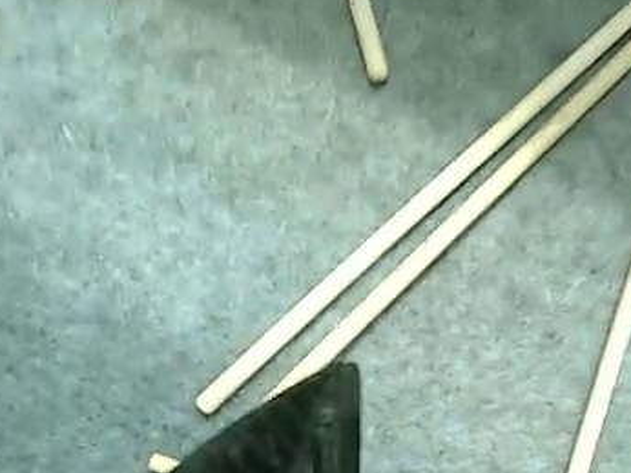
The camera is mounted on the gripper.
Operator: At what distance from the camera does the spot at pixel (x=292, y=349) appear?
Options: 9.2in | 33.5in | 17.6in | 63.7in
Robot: 9.2in
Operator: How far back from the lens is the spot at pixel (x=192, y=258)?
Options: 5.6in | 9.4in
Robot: 9.4in
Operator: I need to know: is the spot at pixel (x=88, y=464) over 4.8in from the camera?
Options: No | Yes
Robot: Yes
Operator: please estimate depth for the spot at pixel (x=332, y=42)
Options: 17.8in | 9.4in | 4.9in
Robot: 9.4in
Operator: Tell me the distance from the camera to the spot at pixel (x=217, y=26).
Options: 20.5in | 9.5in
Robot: 9.5in
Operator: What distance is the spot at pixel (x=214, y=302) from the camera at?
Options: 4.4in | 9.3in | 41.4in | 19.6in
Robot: 9.3in
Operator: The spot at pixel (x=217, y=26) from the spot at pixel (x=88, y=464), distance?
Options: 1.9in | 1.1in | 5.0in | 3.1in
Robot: 5.0in
